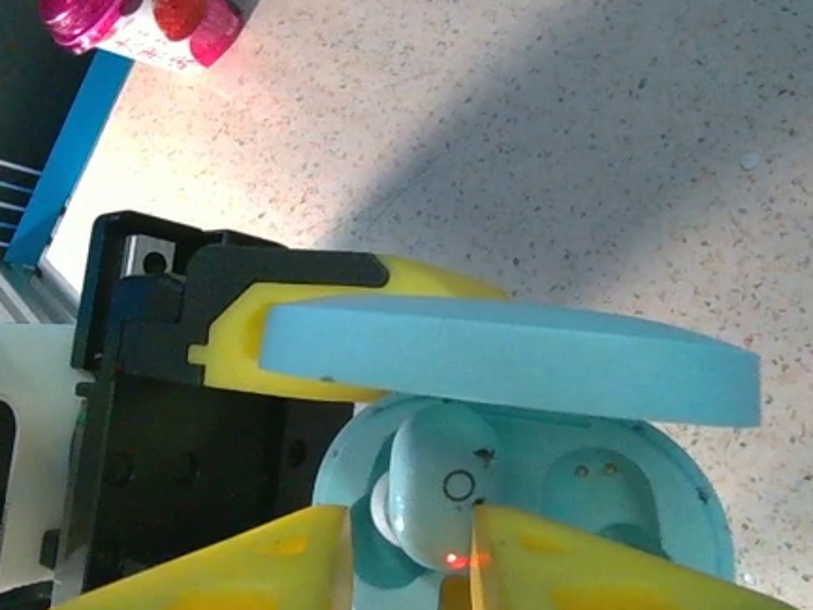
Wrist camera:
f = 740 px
**Question:** As seen in the picture, which way should the gripper move horizontally to make room between itself and the charging case at x=623, y=488?
**Answer:** left

**Question:** Up or down in the image: which way must the charging case at x=623, y=488 move to reach the lid?
**Answer:** up

**Question:** which way does the lid move in the image to get to the earbud, up or down?
**Answer:** down

**Question:** Which direction, right or left, would a robot push the earbud to get it to the charging case at x=623, y=488?
**Answer:** right

